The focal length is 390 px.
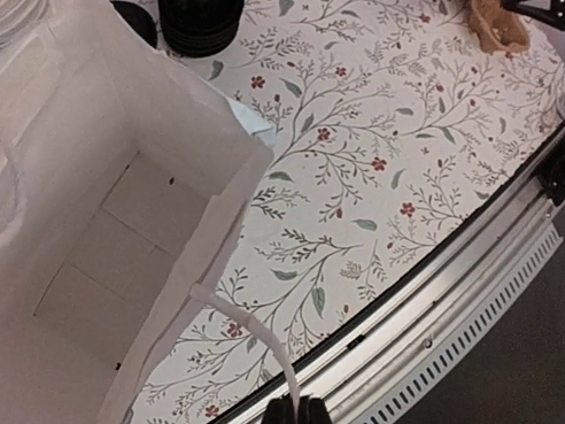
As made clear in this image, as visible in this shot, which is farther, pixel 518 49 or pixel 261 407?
pixel 518 49

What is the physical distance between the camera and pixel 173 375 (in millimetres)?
367

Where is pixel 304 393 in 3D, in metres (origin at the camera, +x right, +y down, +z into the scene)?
(0.023, 0.194, 0.389)

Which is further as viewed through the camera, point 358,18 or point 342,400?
point 358,18

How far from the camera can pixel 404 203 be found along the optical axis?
444 millimetres

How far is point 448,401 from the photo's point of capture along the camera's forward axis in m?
0.42

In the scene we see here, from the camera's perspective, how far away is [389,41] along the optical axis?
1.563 ft

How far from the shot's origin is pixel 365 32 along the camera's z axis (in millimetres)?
471

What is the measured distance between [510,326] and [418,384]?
158 mm

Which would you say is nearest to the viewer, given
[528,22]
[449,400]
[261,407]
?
[261,407]

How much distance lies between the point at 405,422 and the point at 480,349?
13.4cm

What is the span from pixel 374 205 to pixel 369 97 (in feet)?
0.44

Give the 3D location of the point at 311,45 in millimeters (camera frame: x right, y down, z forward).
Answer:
(35, -205, 452)

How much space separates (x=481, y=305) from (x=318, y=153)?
11.08 inches

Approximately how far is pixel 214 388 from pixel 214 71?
345 mm

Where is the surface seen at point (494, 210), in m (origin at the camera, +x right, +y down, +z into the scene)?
(0.282, -0.002, 0.470)

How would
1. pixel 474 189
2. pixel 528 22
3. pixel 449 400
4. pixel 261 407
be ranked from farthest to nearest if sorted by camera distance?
pixel 528 22, pixel 474 189, pixel 449 400, pixel 261 407

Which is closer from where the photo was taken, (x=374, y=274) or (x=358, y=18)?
(x=374, y=274)

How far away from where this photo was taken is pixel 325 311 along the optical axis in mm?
407

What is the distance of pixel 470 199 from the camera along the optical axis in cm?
46.4

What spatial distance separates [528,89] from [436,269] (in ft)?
1.15

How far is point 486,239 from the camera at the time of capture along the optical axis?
461 millimetres

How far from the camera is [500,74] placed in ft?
1.68
